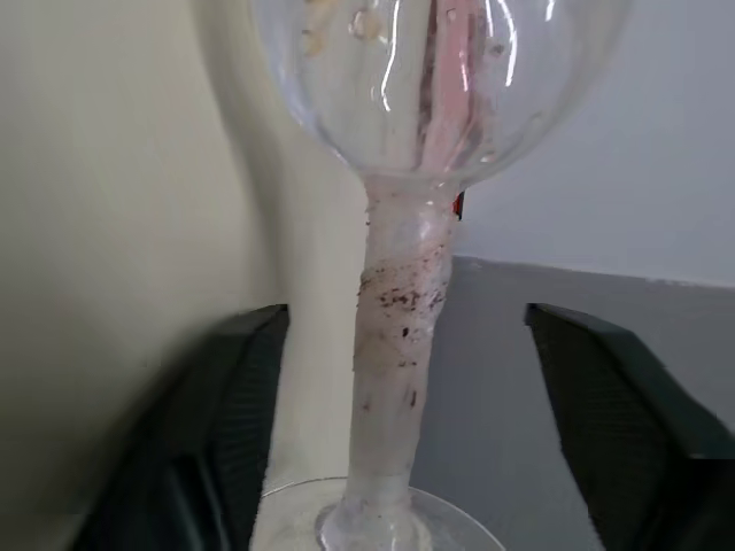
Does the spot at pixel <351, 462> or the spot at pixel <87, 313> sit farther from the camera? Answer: The spot at pixel <351, 462>.
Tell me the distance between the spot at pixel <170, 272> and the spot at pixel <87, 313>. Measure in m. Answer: 0.017 m.
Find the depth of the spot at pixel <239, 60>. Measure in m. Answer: 0.096 m.
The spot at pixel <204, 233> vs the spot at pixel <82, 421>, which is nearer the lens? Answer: The spot at pixel <82, 421>.
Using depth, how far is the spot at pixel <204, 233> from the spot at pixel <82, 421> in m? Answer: 0.039 m.
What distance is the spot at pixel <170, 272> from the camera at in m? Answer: 0.079 m.
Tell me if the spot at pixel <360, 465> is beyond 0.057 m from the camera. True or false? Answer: True.
